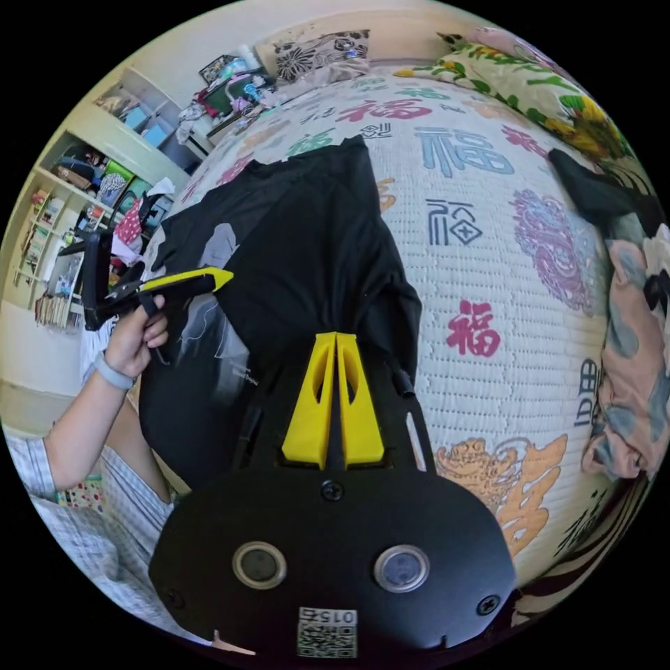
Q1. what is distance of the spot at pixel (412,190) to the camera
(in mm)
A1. Roughly 176 millimetres.

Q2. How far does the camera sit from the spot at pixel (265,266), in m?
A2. Its depth is about 0.21 metres.

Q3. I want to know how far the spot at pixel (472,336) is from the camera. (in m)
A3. Somewhere near 0.14 metres.

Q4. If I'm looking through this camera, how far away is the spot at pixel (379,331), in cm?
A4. Roughly 16 centimetres from the viewpoint.

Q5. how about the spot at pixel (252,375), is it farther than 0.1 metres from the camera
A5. Yep.

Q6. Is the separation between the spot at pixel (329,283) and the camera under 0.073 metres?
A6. Nope.

